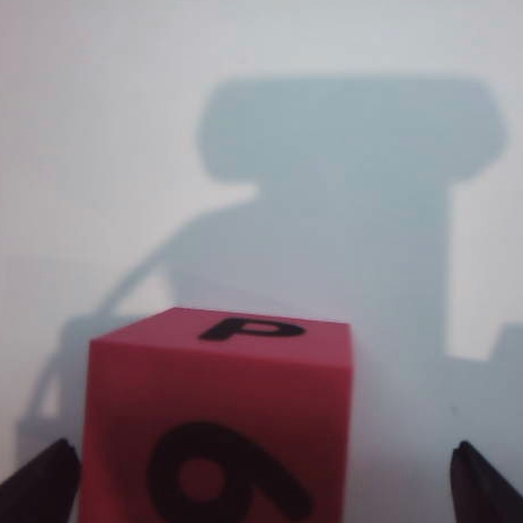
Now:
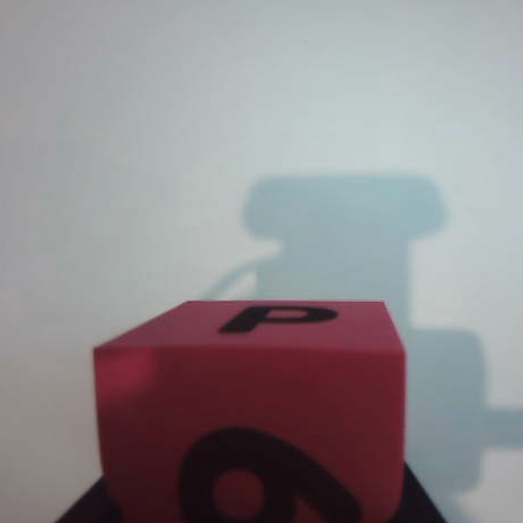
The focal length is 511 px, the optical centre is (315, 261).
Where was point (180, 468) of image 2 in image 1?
on the gripper
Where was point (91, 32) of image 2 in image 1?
out of view
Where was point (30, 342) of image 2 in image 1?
out of view
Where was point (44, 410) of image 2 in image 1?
out of view
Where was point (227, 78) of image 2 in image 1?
out of view
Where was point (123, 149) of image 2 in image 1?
out of view
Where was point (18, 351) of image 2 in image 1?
out of view
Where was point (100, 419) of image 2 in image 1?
on the gripper
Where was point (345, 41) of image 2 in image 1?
out of view
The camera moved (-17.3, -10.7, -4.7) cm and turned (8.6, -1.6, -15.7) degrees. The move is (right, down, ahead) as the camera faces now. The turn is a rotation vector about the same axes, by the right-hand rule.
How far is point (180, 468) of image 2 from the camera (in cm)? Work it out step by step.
Same point in image 1: it moves with the camera, so can't triangulate
Depth by eye: about 8.2 cm
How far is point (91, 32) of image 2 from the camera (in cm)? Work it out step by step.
Same point in image 1: out of view, so can't triangulate
Depth by eye: about 23.9 cm
